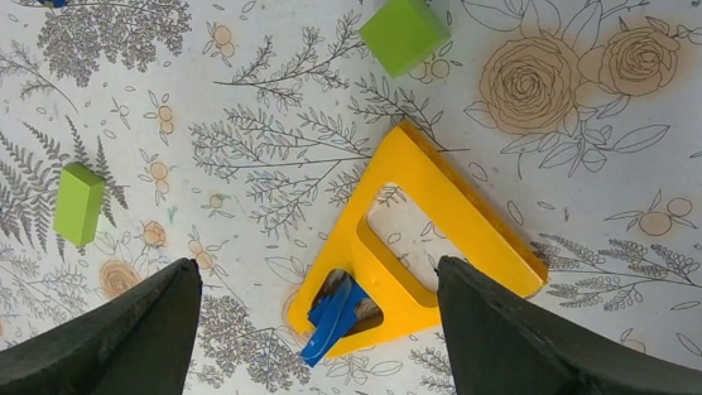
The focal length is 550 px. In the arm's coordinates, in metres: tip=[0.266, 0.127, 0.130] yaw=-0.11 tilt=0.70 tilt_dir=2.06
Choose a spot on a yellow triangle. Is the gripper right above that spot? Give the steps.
Yellow triangle: pixel (407, 163)
Going straight down, the gripper lands at: (426, 171)
Error right in the image ≈ -0.009 m
Error up in the image ≈ 0.003 m
Image right, in the arm's axes = (cos(yaw), sin(yaw)) = (cos(-0.11), sin(-0.11)) = (0.994, -0.110)
Image up, in the arm's axes = (-sin(yaw), cos(yaw)) = (0.110, 0.994)
Move = error right × image right + error up × image up = -0.009 × (0.994, -0.110) + 0.003 × (0.110, 0.994) = (-0.009, 0.004) m
Target = tip + move = (0.266, 0.127) + (-0.009, 0.004) = (0.257, 0.131) m
Length of the move = √((-0.009)² + 0.004²) = 0.010 m
Lined up (within 0.02 m)? 0.010 < 0.02, so yes
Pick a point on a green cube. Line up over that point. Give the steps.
Green cube: pixel (403, 33)
Going straight down, the gripper lands at: (426, 171)
Error right in the image ≈ -0.010 m
Error up in the image ≈ 0.059 m
Image right, in the arm's axes = (cos(yaw), sin(yaw)) = (cos(-0.11), sin(-0.11)) = (0.994, -0.110)
Image up, in the arm's axes = (-sin(yaw), cos(yaw)) = (0.110, 0.994)
Move = error right × image right + error up × image up = -0.010 × (0.994, -0.110) + 0.059 × (0.110, 0.994) = (-0.003, 0.060) m
Target = tip + move = (0.266, 0.127) + (-0.003, 0.060) = (0.263, 0.187) m
Length of the move = √((-0.003)² + 0.060²) = 0.060 m
Lined up before moving (within 0.02 m)? 0.060 ≥ 0.02, so no
